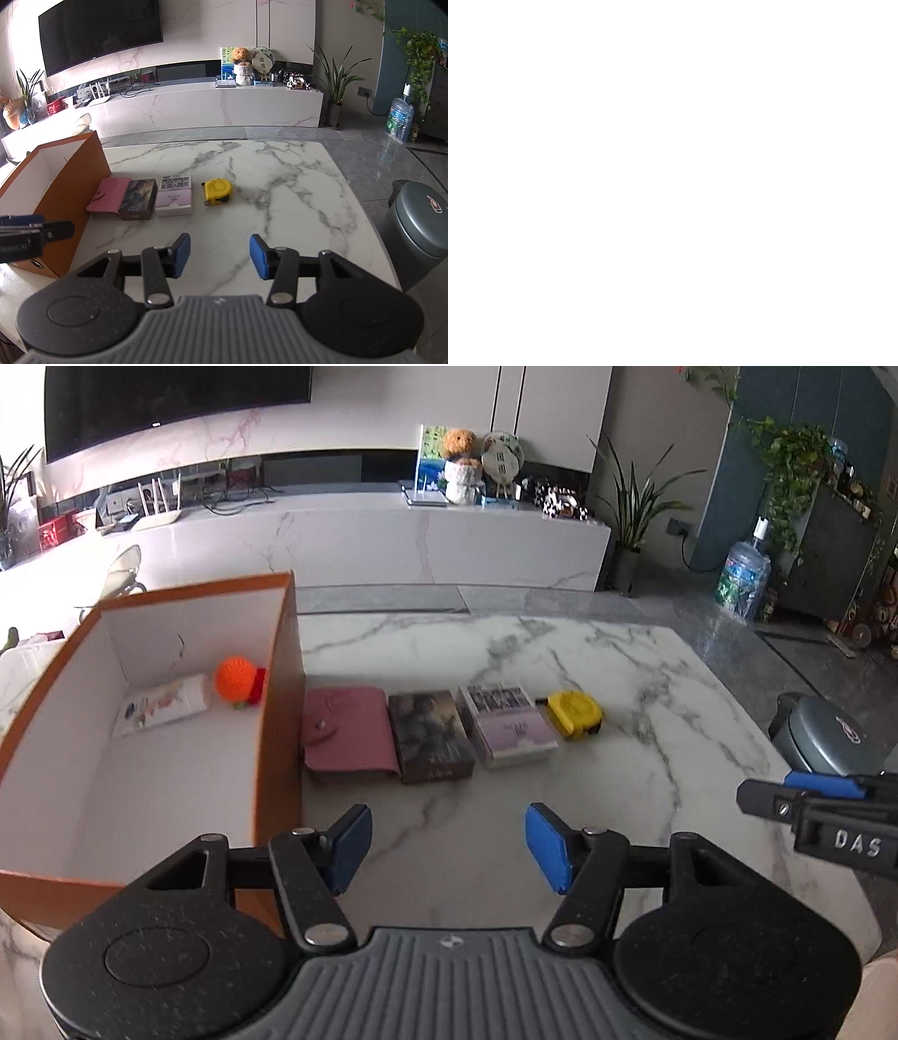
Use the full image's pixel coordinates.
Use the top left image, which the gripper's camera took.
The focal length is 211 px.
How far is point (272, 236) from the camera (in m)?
0.32
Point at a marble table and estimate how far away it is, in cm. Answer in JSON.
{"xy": [294, 182], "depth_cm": 42.1}
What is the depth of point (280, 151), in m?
0.51
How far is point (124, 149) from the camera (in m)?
0.56
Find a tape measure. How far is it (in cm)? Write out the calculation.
Location: (218, 192)
Edge pixels: (204, 193), (232, 189)
Size in the image = √((232 − 204)² + (193 − 189)²) = 28 px
Actual size ≈ 5.1 cm
Distance from the camera = focal length × actual size / size in the image = 211 × 5.1 / 28 = 38.4 cm
